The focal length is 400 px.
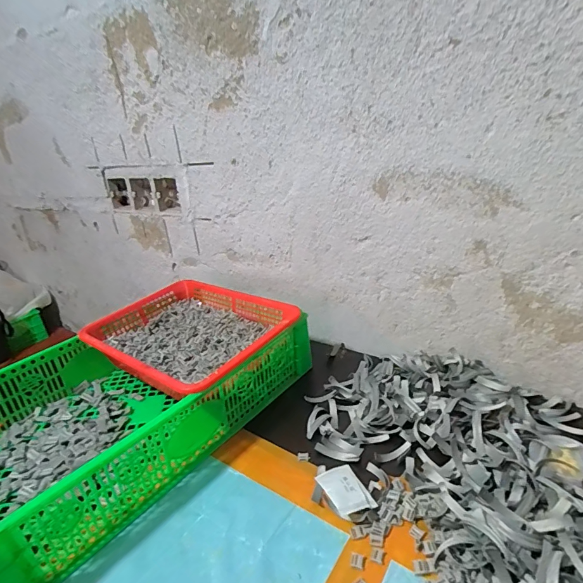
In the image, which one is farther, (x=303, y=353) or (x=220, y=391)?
(x=303, y=353)

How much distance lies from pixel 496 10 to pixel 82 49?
760mm

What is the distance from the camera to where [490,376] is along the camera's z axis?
0.565 metres

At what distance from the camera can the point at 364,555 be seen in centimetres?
37.5

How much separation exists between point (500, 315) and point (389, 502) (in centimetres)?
29.2

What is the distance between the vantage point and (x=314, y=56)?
22.13 inches

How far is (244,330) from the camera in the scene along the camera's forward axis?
0.656 m

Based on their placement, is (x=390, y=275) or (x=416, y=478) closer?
(x=416, y=478)

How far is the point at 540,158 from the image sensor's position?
46.0 cm

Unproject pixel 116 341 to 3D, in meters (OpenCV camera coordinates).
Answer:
(-0.286, 0.082, 0.655)

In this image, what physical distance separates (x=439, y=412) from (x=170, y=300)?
49.4cm

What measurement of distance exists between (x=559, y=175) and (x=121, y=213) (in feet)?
2.904

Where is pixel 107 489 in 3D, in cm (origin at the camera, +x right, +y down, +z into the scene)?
(-18.8, 20.2, 40.7)

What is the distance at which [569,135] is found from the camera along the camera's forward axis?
1.436 ft

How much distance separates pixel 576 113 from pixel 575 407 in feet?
1.173

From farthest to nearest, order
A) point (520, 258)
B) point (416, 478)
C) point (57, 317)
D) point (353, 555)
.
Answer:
point (57, 317) → point (520, 258) → point (416, 478) → point (353, 555)

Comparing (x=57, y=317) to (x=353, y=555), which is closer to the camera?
(x=353, y=555)

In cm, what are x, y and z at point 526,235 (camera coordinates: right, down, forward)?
(28.7, -6.8, 49.6)

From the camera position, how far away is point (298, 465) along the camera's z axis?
0.479 meters

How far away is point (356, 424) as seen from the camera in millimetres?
527

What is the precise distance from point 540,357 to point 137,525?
0.532 m

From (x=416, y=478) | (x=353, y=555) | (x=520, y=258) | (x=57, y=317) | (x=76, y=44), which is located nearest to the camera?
(x=353, y=555)

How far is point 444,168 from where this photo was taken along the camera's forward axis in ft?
1.702
